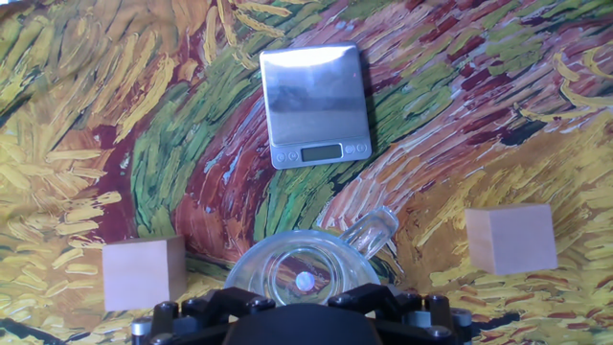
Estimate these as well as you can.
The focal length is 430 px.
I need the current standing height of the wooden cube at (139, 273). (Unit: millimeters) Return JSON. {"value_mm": 57}
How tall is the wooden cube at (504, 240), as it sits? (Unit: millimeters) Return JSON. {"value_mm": 58}
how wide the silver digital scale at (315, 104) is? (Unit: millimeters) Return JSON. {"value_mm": 104}
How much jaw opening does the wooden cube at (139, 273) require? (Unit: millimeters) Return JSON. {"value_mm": 75}
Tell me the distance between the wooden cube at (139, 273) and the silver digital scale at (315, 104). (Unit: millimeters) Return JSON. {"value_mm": 235}
